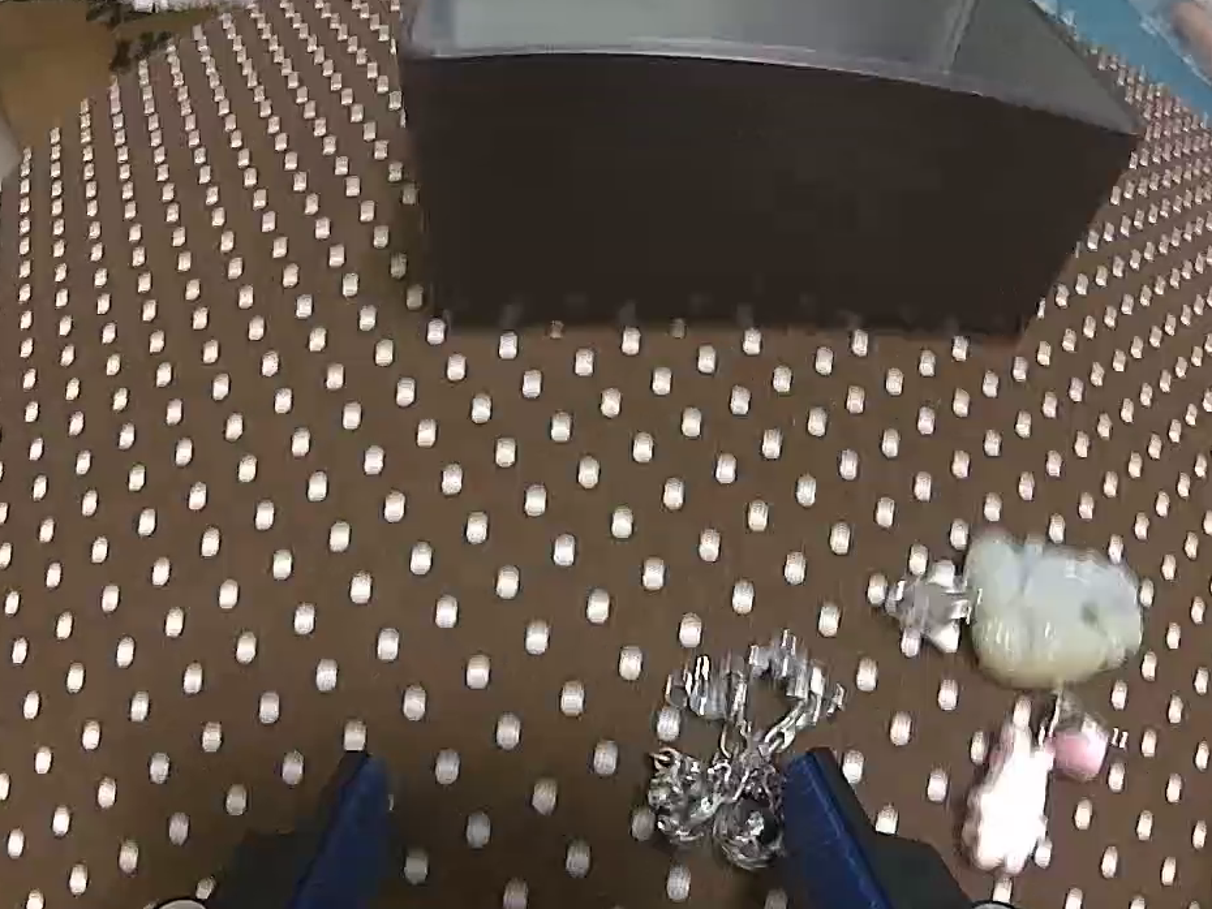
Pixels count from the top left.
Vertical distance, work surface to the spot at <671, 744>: 0.0cm.
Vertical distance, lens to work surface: 13.4cm.
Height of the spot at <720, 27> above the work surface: 3.0cm.
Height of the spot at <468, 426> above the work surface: 0.0cm.
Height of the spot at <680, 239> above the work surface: 2.7cm.
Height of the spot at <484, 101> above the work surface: 6.0cm.
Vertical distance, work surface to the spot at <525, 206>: 3.5cm.
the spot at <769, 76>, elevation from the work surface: 6.7cm.
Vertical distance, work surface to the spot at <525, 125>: 5.4cm.
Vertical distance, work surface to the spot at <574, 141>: 5.1cm.
